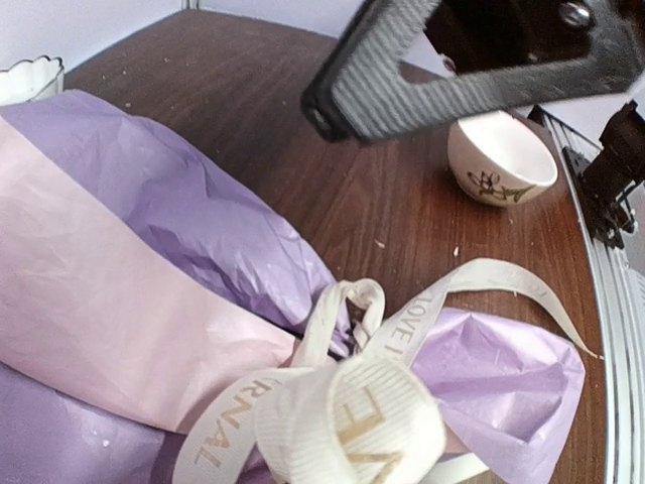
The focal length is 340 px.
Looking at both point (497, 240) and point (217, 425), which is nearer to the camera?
point (217, 425)

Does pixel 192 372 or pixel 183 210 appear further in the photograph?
pixel 183 210

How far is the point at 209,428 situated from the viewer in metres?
0.094

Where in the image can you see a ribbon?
[343,425]

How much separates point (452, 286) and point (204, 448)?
208 millimetres

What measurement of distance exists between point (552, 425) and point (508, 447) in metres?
0.027

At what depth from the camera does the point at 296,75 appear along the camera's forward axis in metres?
0.380

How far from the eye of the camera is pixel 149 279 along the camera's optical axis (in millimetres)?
95

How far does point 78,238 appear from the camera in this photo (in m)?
0.075

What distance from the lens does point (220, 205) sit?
0.156m

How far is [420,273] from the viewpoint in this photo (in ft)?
0.818

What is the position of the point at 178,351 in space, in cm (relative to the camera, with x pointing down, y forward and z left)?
(3.4, 10.5, 5.2)

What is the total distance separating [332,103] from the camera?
6.2cm

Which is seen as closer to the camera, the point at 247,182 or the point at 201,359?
the point at 201,359

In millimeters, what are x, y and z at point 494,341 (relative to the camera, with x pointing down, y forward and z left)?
(47, 160, -86)

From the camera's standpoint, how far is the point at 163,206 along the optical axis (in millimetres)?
149

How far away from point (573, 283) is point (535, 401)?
22.7cm

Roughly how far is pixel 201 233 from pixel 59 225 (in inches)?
2.97
